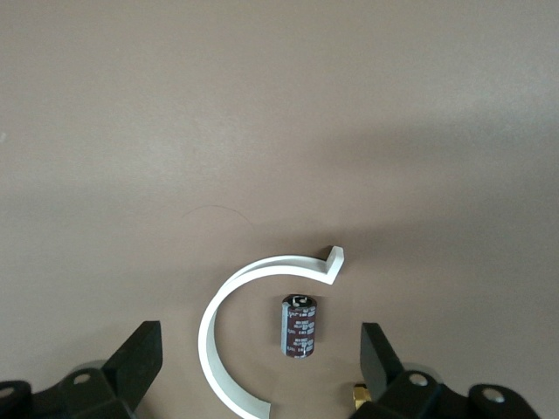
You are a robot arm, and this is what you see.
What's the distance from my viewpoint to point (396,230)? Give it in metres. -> 0.288 m.
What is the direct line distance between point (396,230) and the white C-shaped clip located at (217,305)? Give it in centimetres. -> Around 16.6 cm, point to point.
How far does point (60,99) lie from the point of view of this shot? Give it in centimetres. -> That's 28.9 cm.
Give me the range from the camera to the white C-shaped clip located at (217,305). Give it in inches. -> Looks like 11.4 in.
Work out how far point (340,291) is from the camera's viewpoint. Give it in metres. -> I'd estimate 0.303 m.
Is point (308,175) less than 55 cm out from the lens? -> yes
